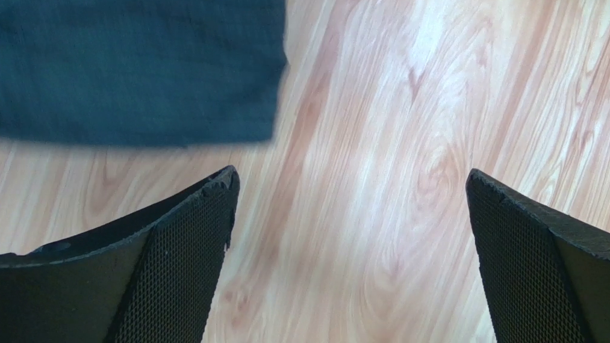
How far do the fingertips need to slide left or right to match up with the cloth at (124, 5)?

Around 13.9 cm to the left.

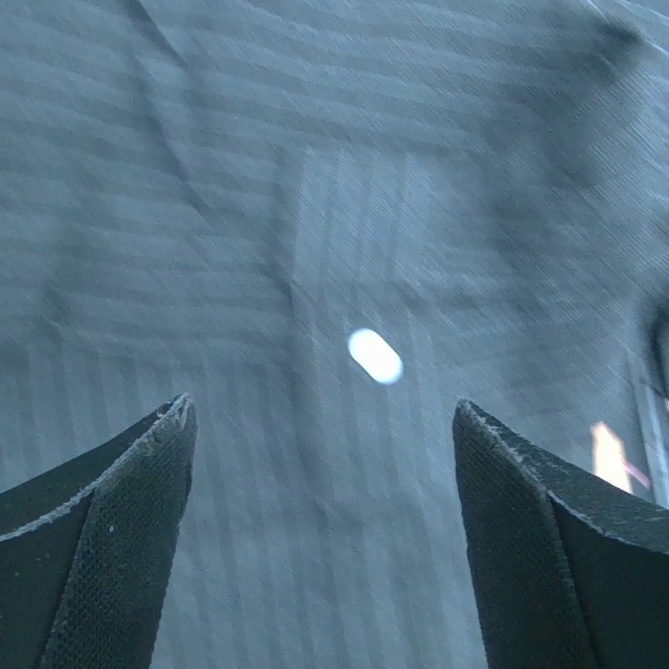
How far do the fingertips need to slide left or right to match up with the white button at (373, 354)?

Around 1.8 cm to the right.

